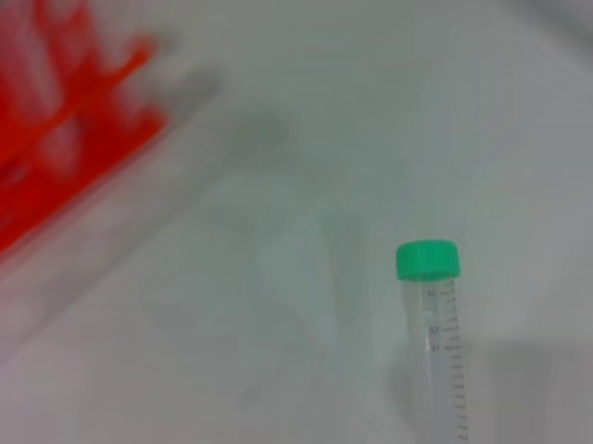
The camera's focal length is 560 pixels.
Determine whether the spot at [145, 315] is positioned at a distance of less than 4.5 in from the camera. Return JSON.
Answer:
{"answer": false}
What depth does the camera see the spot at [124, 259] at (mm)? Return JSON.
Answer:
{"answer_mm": 285}
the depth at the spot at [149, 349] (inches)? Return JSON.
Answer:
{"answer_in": 10.5}
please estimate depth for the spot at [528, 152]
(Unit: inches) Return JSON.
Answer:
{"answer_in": 13.5}
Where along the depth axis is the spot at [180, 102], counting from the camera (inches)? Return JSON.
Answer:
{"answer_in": 12.9}
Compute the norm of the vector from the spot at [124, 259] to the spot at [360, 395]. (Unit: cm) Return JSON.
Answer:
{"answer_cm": 13.5}
